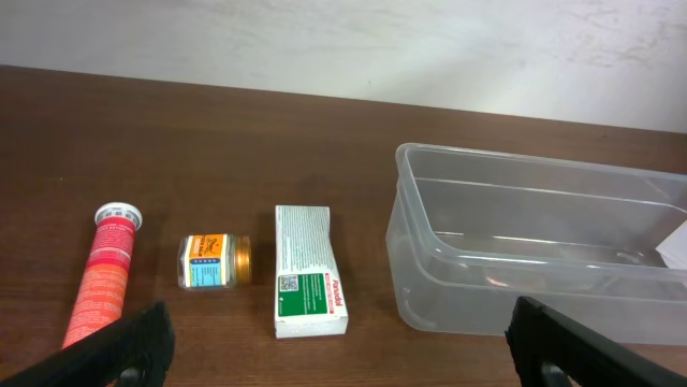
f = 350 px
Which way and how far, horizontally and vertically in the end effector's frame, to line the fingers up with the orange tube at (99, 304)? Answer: Left: 15.6 cm, down: 8.7 cm.
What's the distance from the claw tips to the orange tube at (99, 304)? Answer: Approximately 20.3 cm.
